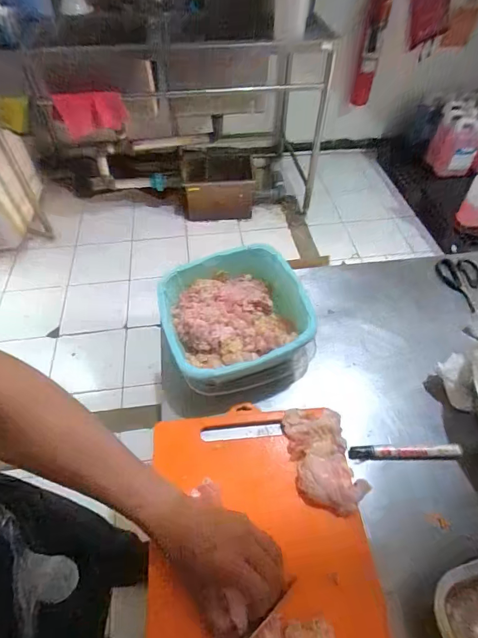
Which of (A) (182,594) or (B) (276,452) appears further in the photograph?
(B) (276,452)

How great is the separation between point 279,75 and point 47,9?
3.038 feet

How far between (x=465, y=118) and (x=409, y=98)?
0.323m

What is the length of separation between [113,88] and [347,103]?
4.305ft

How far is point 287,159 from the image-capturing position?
232.7 centimetres

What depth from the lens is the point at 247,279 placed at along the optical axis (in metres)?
0.588

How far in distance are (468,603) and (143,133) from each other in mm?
2034

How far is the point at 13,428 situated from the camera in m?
0.297

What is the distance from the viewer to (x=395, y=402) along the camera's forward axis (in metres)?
0.529

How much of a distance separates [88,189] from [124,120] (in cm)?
60.3

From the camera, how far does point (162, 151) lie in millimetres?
2036

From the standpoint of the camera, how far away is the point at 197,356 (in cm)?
51.7

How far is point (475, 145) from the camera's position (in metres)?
1.891

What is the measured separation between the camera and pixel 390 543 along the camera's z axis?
42.4 cm

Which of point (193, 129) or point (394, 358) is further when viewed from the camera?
point (193, 129)

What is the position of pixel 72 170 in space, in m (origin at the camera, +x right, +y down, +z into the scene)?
(-0.963, -0.860, 2.104)

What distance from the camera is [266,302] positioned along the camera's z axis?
0.546 meters

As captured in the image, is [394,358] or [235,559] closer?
[235,559]

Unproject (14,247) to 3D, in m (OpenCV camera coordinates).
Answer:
(-1.188, -0.378, 1.920)

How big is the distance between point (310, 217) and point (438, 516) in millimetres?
1862

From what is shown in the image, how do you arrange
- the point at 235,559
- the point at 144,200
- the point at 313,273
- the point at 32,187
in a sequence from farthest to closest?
the point at 144,200
the point at 32,187
the point at 313,273
the point at 235,559

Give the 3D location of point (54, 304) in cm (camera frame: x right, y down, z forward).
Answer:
(-92.4, -7.4, 181.7)

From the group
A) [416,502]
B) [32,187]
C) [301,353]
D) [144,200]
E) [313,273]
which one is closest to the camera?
[416,502]
